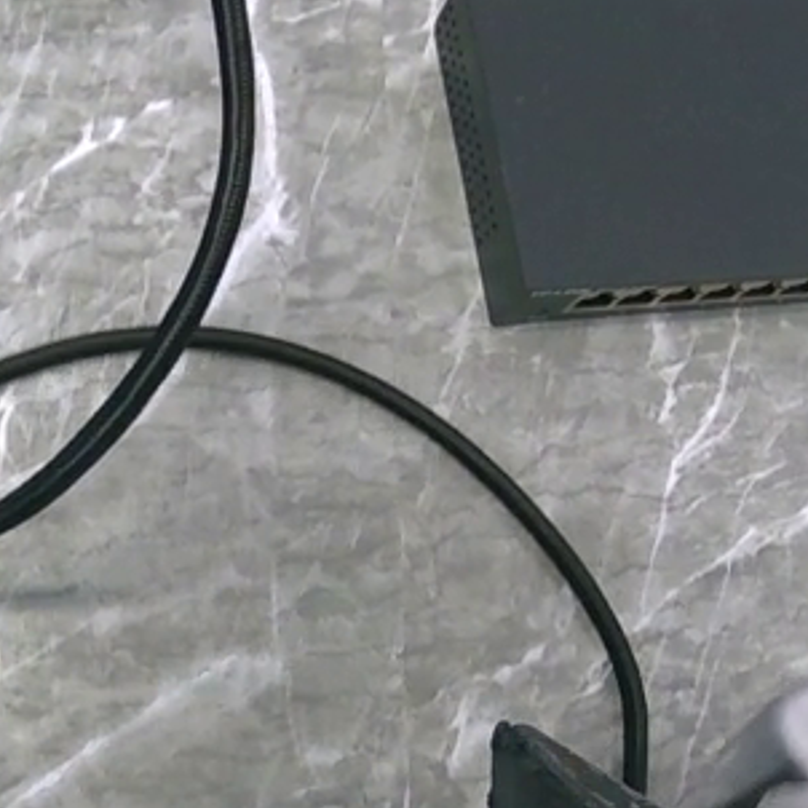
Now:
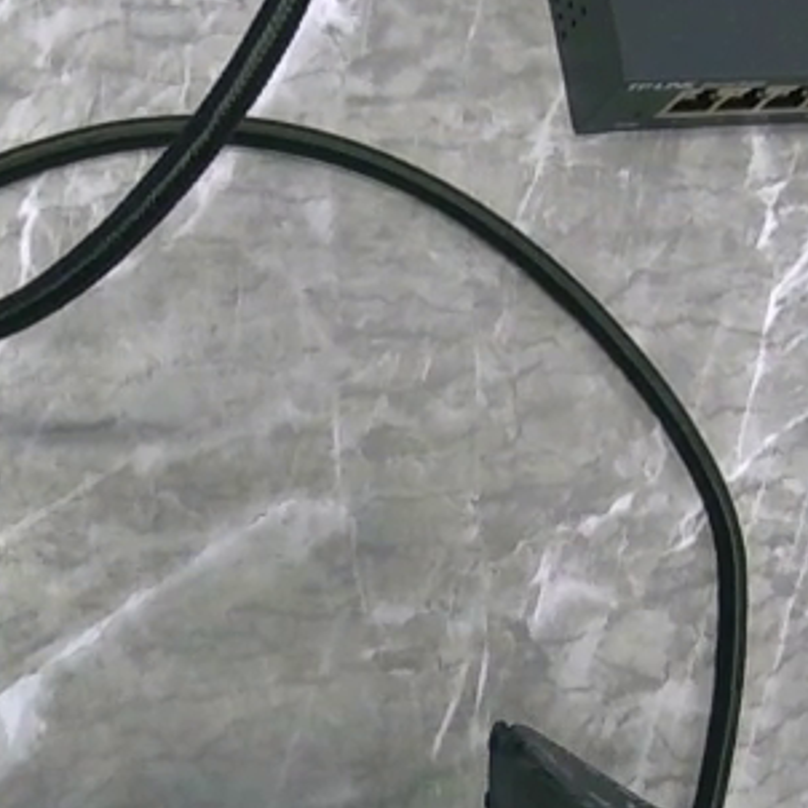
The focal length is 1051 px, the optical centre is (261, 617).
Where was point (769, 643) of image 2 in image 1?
[670, 779]
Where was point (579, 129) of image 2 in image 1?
[495, 322]
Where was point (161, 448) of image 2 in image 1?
[118, 611]
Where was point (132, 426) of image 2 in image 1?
[92, 592]
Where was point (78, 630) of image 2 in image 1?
[41, 773]
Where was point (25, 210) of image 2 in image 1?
[2, 405]
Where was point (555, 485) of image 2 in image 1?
[471, 639]
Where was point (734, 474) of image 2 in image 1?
[638, 626]
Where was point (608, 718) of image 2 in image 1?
out of view
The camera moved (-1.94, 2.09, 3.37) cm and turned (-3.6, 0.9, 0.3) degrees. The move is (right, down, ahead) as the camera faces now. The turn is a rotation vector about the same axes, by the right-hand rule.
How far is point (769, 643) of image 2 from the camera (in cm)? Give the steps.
Same point in image 1: (670, 779)
Lens distortion: small
Without the rotation = (670, 779) rotated by (3.6, -0.9, -0.3) degrees = (649, 709)
Parallax in x = 649 - 769 = -120 px
Pixels from centre = 649 - 261 = 388 px
Depth = (focal length × move right - pixels from centre × move ahead) / parallax = (1051 × (-1.94) - 388 × 3.37) / (-120) = (-2038.94 - 1307.56) / (-120) = -3346.5 / (-120) = 27.9 cm
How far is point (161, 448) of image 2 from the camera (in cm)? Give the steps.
Same point in image 1: (118, 611)
Lens distortion: small
Without the rotation = (118, 611) rotated by (3.6, -0.9, -0.3) degrees = (101, 546)
Parallax in y = 546 - 448 = 98 px
Pixels from centre = 546 - 617 = -71 px
Depth = (focal length × move down - pixels from centre × move ahead) / parallax = (1051 × 2.09 - (-71) × 3.37) / 98 = (2196.59 - (-239.27)) / 98 = 2435.86 / 98 = 24.9 cm
